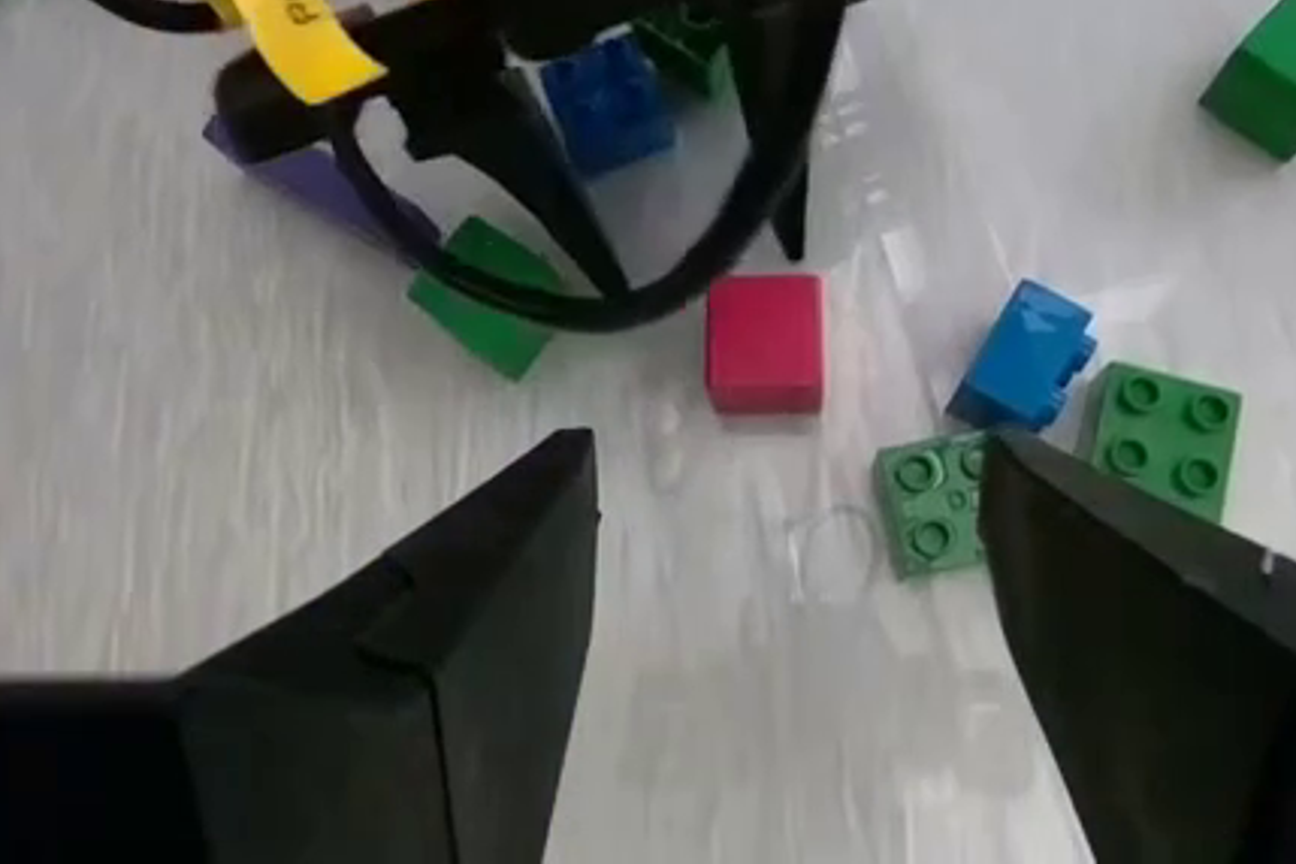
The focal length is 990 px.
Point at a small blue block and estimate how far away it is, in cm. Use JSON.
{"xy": [1037, 348], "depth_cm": 23.9}
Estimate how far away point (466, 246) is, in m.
0.270
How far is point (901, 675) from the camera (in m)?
0.250
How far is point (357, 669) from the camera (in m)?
0.059
